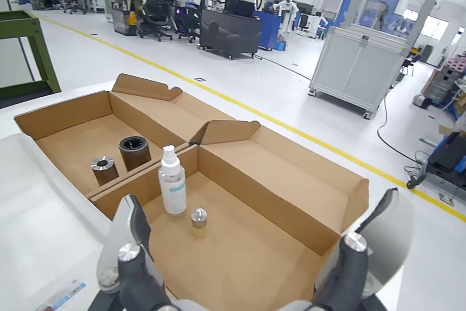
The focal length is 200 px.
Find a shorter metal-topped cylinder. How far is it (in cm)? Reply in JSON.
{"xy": [103, 170], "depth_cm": 35.8}
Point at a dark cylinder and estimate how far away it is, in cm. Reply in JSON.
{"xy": [134, 152], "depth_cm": 37.7}
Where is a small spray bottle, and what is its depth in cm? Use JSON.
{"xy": [173, 186], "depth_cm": 32.2}
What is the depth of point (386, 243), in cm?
8.3
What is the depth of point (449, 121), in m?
2.84
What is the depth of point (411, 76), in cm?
422.7
